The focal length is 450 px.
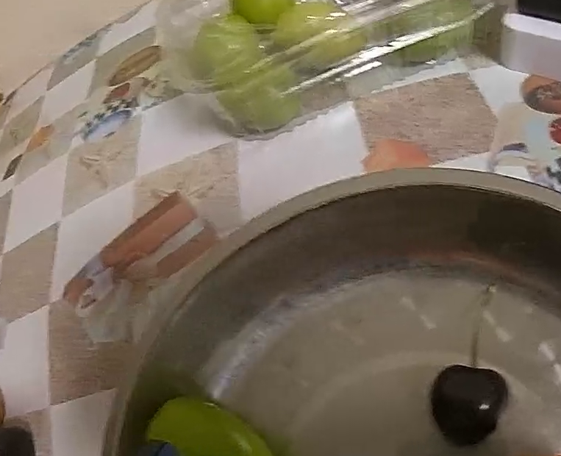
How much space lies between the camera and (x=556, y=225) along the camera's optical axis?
136mm

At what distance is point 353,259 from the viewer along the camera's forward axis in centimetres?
17.5

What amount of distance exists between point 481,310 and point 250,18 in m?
0.22

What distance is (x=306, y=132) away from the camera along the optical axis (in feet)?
0.77

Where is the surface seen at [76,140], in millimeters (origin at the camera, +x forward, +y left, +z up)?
(316, 156, 71)

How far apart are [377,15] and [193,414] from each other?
19.1cm

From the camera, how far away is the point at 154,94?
0.30 m

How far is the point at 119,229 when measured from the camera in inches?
9.78

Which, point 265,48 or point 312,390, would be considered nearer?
point 312,390

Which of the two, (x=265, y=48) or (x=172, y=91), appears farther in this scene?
(x=172, y=91)

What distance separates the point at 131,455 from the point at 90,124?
9.89 inches

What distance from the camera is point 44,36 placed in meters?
0.42

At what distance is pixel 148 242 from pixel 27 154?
201 mm

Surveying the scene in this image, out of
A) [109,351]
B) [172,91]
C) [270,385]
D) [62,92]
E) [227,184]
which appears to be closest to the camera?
[270,385]

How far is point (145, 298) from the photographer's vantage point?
0.22 meters

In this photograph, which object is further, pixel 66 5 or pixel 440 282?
pixel 66 5

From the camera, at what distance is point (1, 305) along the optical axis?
26.6 cm

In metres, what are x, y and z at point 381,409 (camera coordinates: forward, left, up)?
(0.151, -0.036, -0.066)

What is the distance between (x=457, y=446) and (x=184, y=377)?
10.7cm

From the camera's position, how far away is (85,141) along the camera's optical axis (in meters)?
0.31

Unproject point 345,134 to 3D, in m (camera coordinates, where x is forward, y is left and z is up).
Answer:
(0.223, -0.031, 0.047)

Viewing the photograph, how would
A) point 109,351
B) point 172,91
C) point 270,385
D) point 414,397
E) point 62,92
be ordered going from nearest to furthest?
point 414,397
point 270,385
point 109,351
point 172,91
point 62,92

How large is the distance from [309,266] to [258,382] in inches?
1.99
